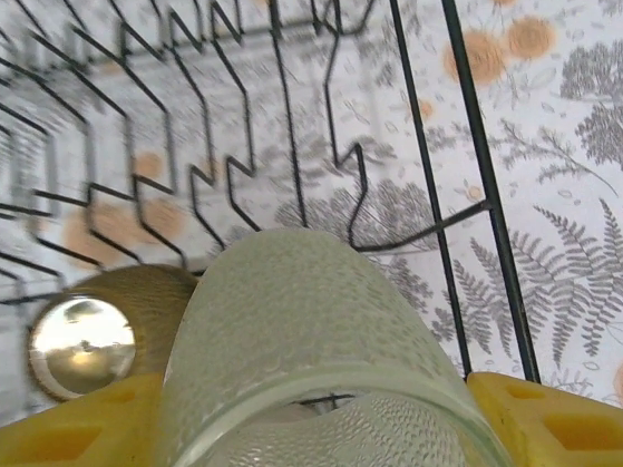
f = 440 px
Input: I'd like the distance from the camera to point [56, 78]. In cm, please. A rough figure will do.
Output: 31 centimeters
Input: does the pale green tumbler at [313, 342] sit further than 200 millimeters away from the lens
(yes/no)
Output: no
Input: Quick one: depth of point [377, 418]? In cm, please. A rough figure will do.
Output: 12 centimeters
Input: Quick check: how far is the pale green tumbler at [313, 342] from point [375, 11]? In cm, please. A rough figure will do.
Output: 29 centimeters
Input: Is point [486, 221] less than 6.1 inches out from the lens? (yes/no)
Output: no
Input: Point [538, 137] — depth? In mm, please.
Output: 286 millimeters
